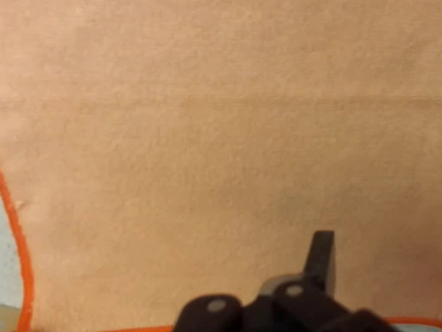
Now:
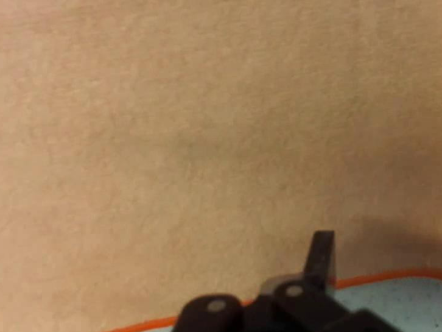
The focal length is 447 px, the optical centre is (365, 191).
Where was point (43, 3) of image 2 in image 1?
[225, 93]
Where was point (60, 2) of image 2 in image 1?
[236, 94]
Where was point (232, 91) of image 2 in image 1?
[329, 167]
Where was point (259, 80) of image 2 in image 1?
[348, 163]
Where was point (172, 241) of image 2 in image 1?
[255, 263]
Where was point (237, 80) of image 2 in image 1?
[334, 160]
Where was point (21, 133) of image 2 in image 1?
[179, 169]
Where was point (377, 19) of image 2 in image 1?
[437, 138]
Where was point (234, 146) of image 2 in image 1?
[319, 203]
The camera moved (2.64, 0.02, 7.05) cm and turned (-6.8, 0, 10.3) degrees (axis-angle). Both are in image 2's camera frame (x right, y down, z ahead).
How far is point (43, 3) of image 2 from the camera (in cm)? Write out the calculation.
Same point in image 1: (225, 93)
Lens distortion: small
Without the rotation = (225, 93) rotated by (6.8, 0, -10.3) degrees = (200, 64)
Disparity in x = 200 − 43 = 157 px
Pixels from centre = 200 − 365 = -165 px
Depth = (focal length × move right − pixels from centre × move ahead) ÷ disparity = (447 × 2.64 − (-165) × 7.05) ÷ 157 = (1180.08 − (-1163.25)) ÷ 157 = 2343.33 ÷ 157 = 14.9 cm
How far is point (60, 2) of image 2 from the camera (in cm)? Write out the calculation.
Same point in image 1: (236, 94)
Lens distortion: small
Without the rotation = (236, 94) rotated by (6.8, 0, -10.3) degrees = (211, 63)
Disparity in x = 211 − 60 = 151 px
Pixels from centre = 211 − 365 = -154 px
Depth = (focal length × move right − pixels from centre × move ahead) ÷ disparity = (447 × 2.64 − (-154) × 7.05) ÷ 151 = (1180.08 − (-1085.7)) ÷ 151 = 2265.78 ÷ 151 = 15.0 cm
